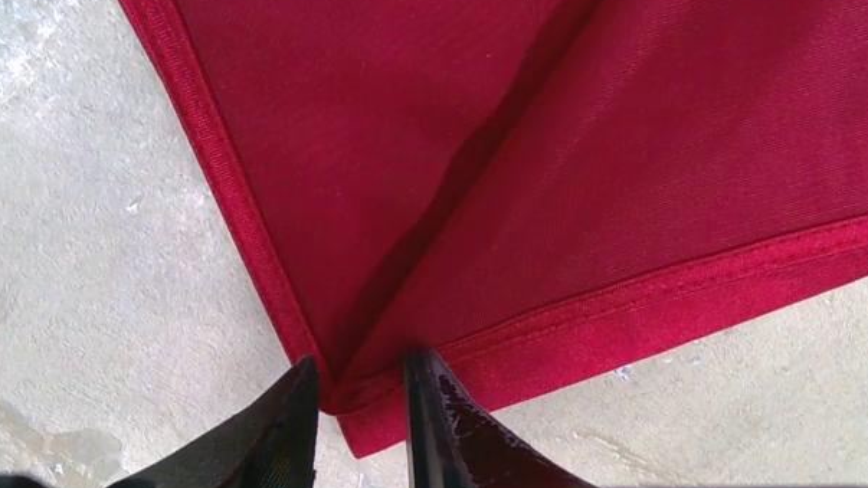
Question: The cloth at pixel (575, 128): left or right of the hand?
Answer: The answer is right.

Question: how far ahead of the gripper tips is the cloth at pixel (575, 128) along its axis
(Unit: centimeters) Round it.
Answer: About 3 centimeters.

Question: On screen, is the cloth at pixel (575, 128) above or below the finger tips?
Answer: The cloth at pixel (575, 128) appears above the finger tips in the 2D image.

